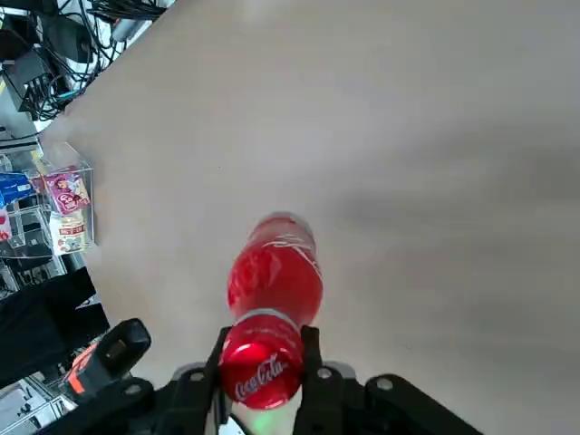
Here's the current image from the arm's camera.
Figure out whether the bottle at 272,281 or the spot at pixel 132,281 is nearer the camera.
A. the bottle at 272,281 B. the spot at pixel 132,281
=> A.
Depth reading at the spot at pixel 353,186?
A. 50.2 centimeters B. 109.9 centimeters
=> A.
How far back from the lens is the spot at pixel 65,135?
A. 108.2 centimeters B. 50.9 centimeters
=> A.
